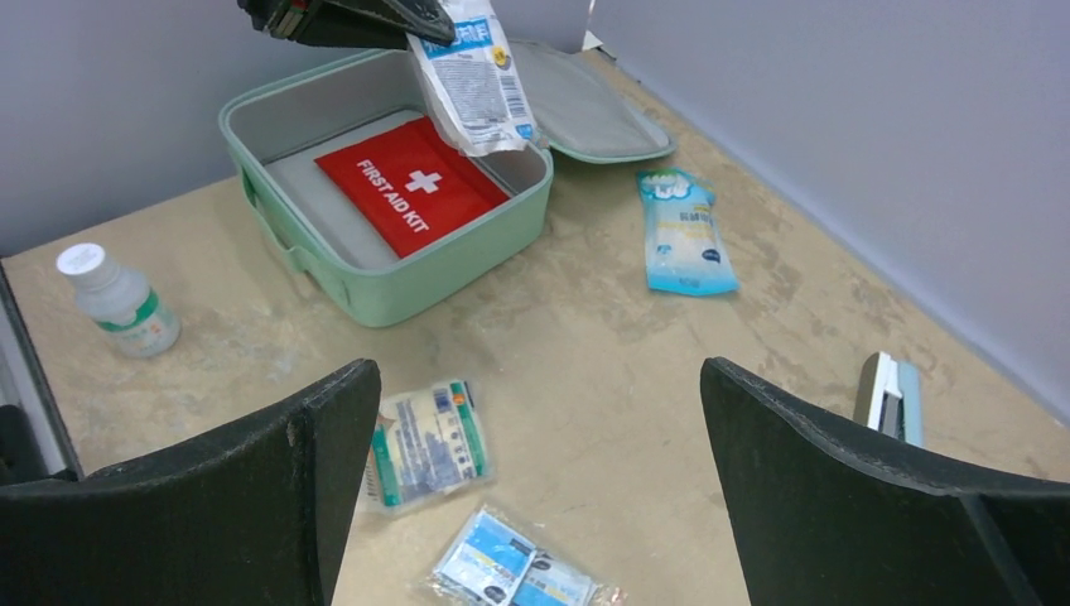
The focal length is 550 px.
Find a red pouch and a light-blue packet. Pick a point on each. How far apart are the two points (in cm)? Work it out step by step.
Red pouch: pixel (414, 186), depth ≈ 54.2 cm
Light-blue packet: pixel (689, 265), depth ≈ 55.6 cm
Gap in the image plane ≈ 28.6 cm
Depth gap = 55.6 − 54.2 = 1.4 cm
Straight-line distance = √(gap in the image plane² + depth gap²) = √(28.6² + 1.4²) = 28.6 cm
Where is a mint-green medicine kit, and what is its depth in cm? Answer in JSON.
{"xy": [309, 114], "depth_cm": 55.7}
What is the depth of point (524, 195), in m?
0.484
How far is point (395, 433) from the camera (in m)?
0.427
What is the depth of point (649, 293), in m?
0.544
